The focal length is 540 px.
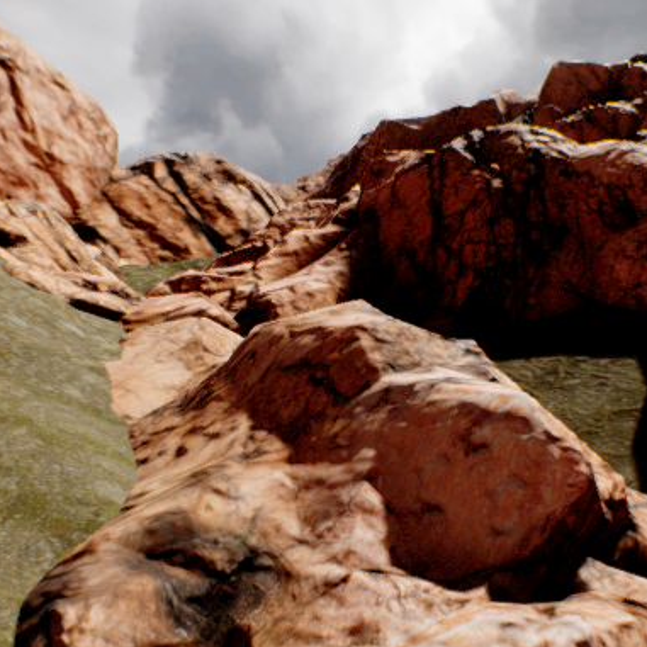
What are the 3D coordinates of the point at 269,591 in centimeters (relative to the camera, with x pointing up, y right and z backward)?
(-445, -89, -858)

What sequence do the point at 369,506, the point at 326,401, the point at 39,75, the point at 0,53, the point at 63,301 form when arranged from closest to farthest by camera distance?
the point at 369,506 < the point at 326,401 < the point at 63,301 < the point at 0,53 < the point at 39,75

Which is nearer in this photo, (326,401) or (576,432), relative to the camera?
(326,401)

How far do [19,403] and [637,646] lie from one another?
13.6m

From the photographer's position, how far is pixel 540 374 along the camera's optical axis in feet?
73.1

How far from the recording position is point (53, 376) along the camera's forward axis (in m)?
16.4

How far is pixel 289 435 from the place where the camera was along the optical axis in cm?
1217

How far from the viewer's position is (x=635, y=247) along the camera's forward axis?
87.5 ft

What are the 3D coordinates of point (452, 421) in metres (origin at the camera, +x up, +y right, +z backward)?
(-1.92, 2.48, -10.21)

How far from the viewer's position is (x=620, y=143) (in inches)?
1204

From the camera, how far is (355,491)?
9973mm

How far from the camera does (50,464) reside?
11183 mm

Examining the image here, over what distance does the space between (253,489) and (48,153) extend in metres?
44.6

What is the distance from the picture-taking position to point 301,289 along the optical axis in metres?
28.0

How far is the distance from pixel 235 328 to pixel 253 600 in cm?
1965

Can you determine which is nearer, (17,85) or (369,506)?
(369,506)

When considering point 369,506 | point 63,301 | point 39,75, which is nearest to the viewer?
point 369,506

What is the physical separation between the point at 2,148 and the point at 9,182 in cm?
241

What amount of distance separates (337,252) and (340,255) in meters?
0.37

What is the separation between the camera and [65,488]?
35.0 feet

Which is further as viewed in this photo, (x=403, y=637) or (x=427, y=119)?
(x=427, y=119)

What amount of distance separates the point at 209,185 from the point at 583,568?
52.9 m

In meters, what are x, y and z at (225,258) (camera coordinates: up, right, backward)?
(4.21, -6.68, -38.01)
